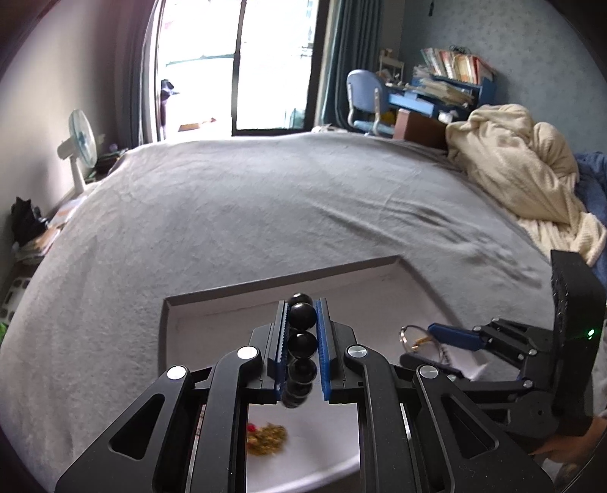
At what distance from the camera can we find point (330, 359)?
0.254 feet

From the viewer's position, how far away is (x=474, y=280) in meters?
0.32

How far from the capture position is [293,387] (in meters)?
0.11

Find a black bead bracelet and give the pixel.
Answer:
(302,343)

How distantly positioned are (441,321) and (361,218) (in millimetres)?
248

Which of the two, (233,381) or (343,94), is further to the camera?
(343,94)

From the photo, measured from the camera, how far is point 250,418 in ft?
0.51

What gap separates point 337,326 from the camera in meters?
0.10

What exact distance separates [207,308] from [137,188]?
1.349 feet

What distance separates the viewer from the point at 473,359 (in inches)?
7.43

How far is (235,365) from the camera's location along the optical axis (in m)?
0.07

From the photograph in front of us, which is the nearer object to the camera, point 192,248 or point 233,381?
point 233,381

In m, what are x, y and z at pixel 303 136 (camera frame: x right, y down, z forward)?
(-0.001, -0.442, 0.831)

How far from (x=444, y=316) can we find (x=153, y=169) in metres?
0.72

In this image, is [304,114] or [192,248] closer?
[192,248]

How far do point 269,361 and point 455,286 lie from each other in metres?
0.34

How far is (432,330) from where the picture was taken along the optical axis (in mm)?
185

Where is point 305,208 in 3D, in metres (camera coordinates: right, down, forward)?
(0.004, -0.080, 0.433)
